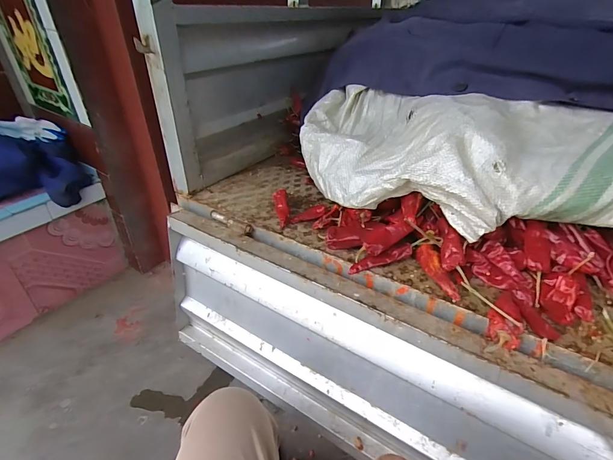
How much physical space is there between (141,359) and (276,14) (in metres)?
0.979

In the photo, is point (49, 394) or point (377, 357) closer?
point (377, 357)

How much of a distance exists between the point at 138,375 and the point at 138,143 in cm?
69.7

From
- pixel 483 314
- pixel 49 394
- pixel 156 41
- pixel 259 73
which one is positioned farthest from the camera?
pixel 49 394

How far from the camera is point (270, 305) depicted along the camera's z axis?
537 mm

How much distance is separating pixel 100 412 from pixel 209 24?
0.960 m

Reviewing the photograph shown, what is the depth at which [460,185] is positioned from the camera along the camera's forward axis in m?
0.403

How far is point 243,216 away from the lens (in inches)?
22.70

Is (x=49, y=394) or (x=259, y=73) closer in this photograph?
(x=259, y=73)

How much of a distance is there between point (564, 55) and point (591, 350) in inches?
17.71

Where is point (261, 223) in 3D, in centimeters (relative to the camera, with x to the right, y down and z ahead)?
(-7.4, -1.1, 55.7)

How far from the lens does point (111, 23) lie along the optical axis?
3.205ft

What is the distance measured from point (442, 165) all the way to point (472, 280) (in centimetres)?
15.9

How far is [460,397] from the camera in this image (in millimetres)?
408

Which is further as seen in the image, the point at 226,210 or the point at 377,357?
the point at 226,210

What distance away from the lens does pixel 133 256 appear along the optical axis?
1304mm

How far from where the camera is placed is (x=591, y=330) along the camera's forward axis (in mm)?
389

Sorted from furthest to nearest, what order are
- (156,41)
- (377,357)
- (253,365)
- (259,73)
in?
(259,73), (253,365), (156,41), (377,357)

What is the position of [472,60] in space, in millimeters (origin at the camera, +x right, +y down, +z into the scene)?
(275, -280, 568)

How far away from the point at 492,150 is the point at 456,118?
63 millimetres

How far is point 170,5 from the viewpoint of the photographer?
0.508 metres

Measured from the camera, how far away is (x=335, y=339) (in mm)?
482

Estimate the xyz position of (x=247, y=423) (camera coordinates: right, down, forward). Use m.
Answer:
(-0.070, 0.230, 0.407)
